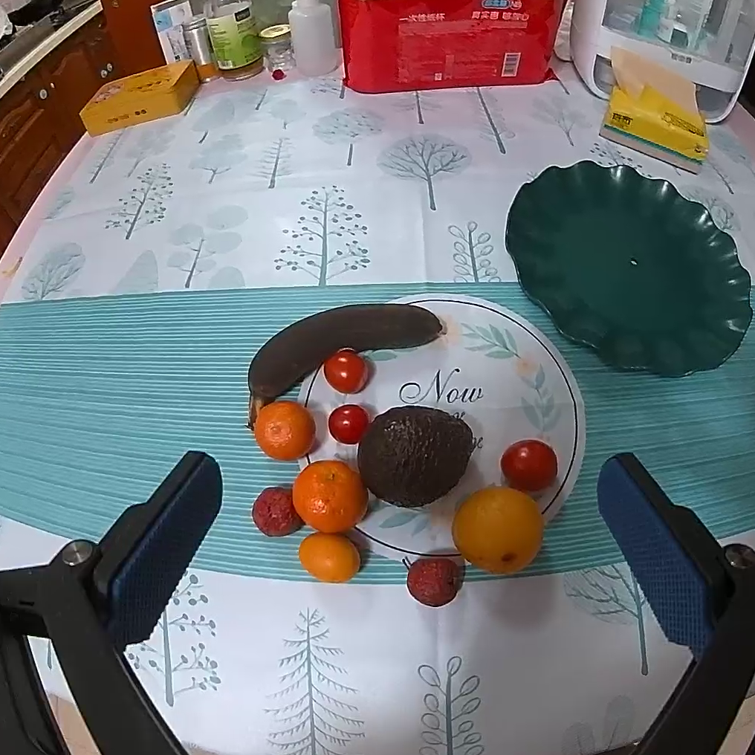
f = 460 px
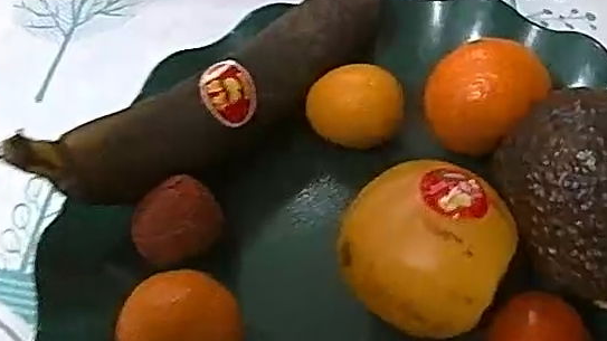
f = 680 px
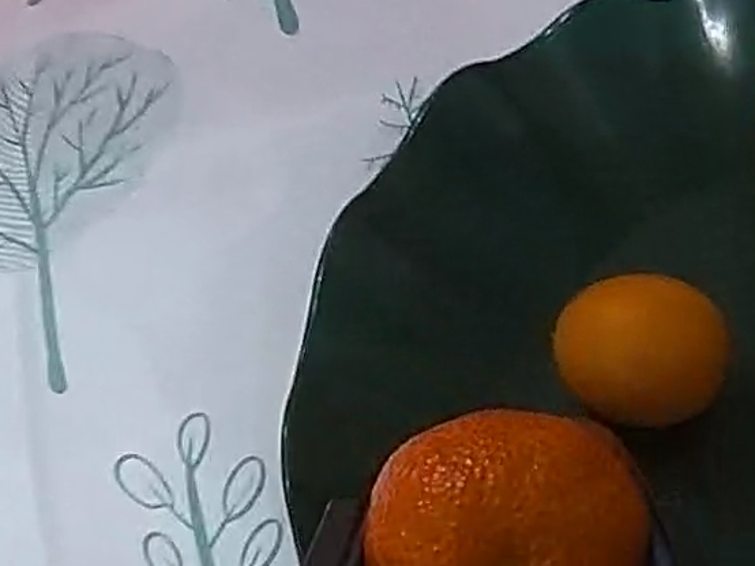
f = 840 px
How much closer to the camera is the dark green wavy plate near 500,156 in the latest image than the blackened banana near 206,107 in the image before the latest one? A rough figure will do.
4cm.
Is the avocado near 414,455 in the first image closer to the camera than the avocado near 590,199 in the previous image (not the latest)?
No.
